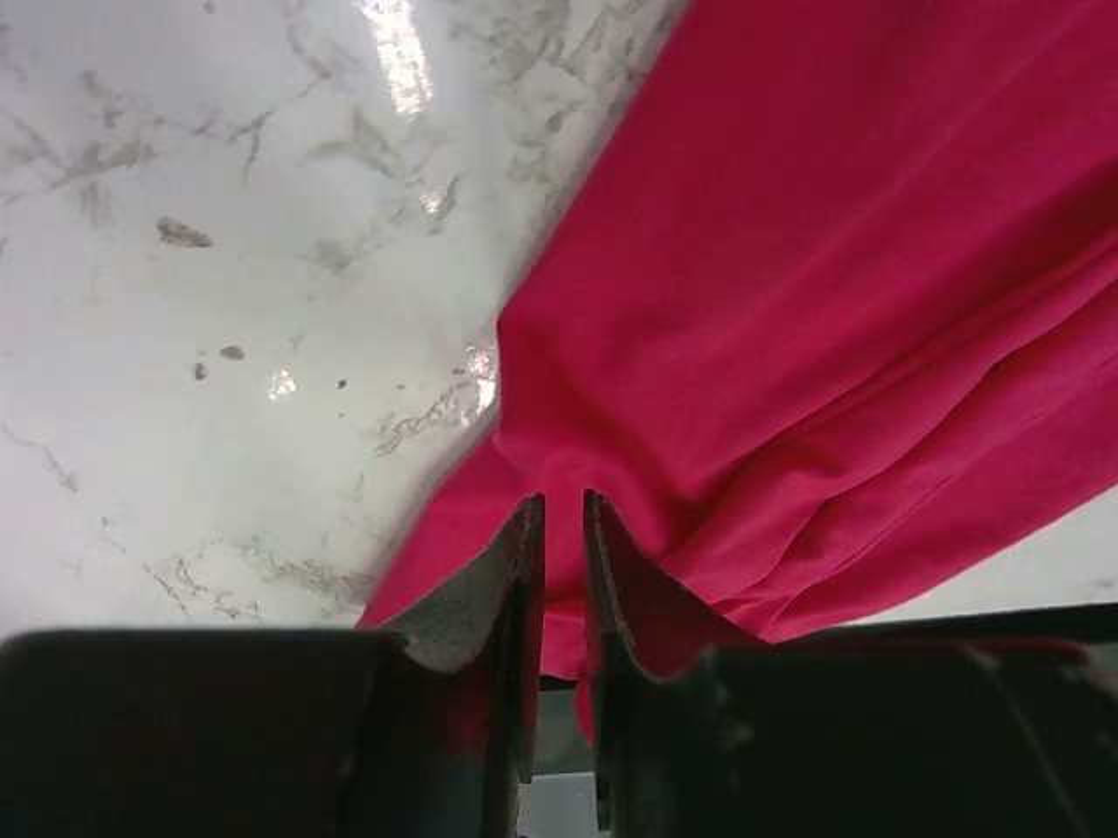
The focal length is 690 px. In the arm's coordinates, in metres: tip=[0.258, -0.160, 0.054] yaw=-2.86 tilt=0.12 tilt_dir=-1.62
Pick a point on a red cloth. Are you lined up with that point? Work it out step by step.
Red cloth: pixel (813, 322)
Going straight down, the gripper lands at: (557, 404)
Error right in the picture: about 0.062 m
Error up in the picture: about 0.020 m
Picture right, in the arm's axes = (cos(yaw), sin(yaw)) = (cos(-2.86), sin(-2.86)) = (-0.961, -0.278)
Picture up, in the arm's axes = (-sin(yaw), cos(yaw)) = (0.278, -0.961)
Move = error right * picture right + error up * picture up = 0.062 * (-0.961, -0.278) + 0.020 * (0.278, -0.961) = (-0.054, -0.036) m
New position = tip + move = (0.258, -0.160) + (-0.054, -0.036) = (0.204, -0.196) m
Length of the move = sqrt((-0.054)^2 + (-0.036)^2) = 0.065 m
Lined up (within 0.02 m)? 0.065 >= 0.02, so no
